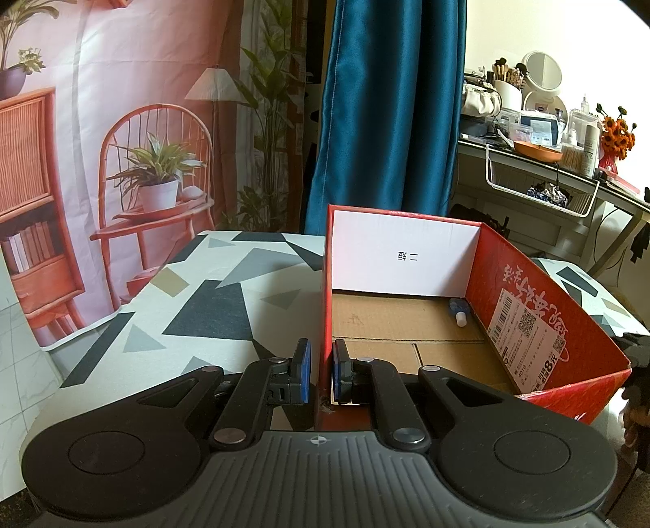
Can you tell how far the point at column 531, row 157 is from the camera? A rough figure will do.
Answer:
64 cm, roughly.
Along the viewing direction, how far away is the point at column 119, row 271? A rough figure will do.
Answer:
Maybe 79 cm.
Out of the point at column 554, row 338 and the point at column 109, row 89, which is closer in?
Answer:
The closer one is the point at column 554, row 338.
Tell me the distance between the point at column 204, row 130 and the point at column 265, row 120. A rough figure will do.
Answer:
About 30 cm apart.
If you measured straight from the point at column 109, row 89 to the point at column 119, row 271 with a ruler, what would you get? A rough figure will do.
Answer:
Approximately 54 cm.
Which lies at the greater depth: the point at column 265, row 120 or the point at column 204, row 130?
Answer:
The point at column 265, row 120 is the more distant one.
